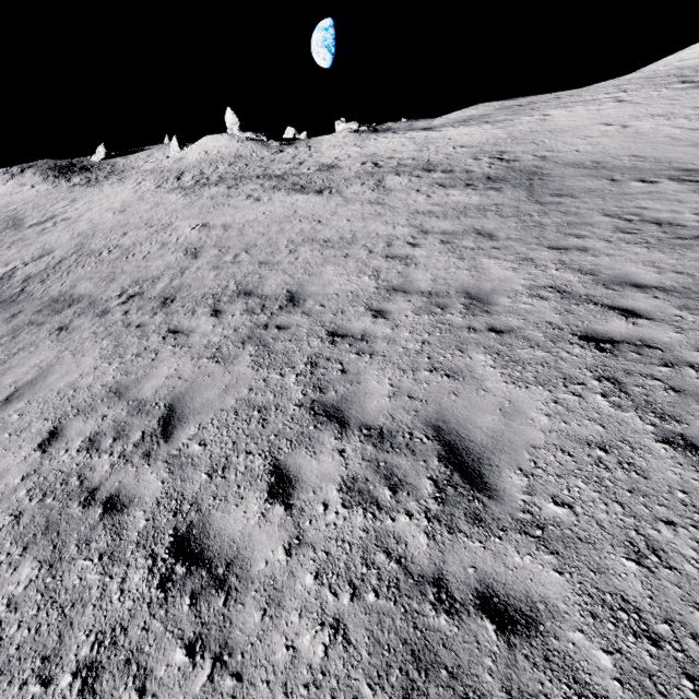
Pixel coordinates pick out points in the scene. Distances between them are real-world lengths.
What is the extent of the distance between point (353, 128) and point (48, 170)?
47.3m

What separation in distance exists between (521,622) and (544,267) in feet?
22.8

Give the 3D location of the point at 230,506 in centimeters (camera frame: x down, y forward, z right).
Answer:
(167, 372, -126)

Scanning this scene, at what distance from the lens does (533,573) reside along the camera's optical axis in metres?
2.69

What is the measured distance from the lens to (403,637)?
2492 mm

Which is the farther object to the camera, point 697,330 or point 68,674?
point 697,330

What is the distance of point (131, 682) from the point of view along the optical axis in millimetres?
2549

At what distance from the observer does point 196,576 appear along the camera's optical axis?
10.3 ft

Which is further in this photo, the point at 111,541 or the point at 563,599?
the point at 111,541

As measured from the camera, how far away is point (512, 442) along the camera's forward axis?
12.4ft

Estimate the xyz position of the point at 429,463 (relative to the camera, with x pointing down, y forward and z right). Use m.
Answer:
(1.22, 3.73, 0.86)

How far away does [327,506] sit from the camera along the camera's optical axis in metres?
3.52

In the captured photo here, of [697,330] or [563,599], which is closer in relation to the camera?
[563,599]

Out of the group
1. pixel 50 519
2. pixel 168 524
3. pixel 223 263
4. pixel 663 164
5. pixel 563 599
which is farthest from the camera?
pixel 663 164

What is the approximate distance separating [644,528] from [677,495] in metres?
0.50

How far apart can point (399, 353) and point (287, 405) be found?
1.96 metres

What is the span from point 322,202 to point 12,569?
52.6 feet

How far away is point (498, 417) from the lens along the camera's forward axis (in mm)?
4109

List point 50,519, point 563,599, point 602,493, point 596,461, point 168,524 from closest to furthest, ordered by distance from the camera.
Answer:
point 563,599 < point 602,493 < point 596,461 < point 168,524 < point 50,519

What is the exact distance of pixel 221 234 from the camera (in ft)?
50.0

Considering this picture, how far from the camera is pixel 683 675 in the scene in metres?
2.10

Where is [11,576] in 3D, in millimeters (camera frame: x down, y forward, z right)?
(2248, 3467, -3353)

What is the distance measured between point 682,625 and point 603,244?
8.08 meters
